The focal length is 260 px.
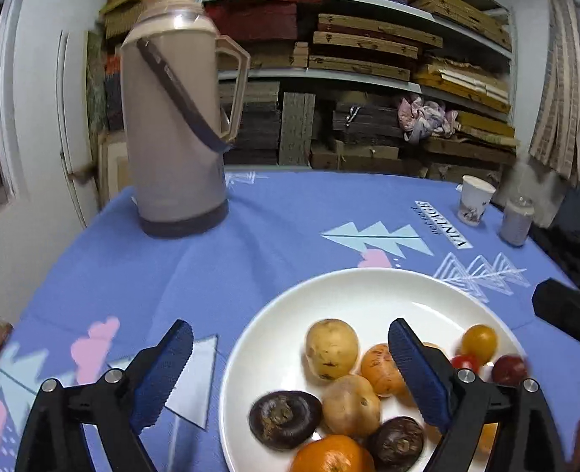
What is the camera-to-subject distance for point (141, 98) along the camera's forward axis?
0.260 meters

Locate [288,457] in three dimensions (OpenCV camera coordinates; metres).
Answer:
(-0.001, 0.141, 0.122)

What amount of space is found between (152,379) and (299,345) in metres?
0.145

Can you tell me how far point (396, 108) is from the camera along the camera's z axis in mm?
1201

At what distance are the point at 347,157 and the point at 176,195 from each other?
43.53 inches

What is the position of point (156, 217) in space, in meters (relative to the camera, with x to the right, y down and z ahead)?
(-0.196, -0.029, 0.348)

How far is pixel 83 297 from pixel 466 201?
24.98 inches

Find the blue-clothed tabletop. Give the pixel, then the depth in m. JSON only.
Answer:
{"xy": [247, 237], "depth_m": 0.362}

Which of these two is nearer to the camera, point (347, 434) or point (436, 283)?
point (347, 434)

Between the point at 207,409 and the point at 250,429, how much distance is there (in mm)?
45

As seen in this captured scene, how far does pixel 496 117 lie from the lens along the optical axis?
1.105 m

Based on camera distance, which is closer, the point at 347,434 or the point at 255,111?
the point at 347,434

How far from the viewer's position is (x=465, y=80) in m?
0.998

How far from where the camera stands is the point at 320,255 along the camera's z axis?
0.327m

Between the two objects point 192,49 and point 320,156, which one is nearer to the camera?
point 192,49

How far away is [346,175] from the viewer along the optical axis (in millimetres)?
600

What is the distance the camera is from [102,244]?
33.2cm

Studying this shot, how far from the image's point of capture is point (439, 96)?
1.096 m
